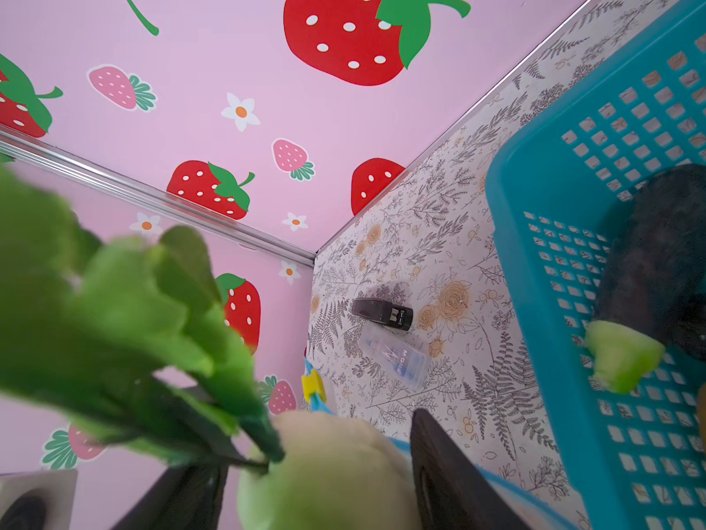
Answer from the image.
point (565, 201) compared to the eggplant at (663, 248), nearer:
the eggplant at (663, 248)
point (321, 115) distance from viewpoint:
48.0 cm
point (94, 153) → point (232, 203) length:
27.6 cm
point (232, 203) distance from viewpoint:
64.8 cm
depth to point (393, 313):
41.0 cm
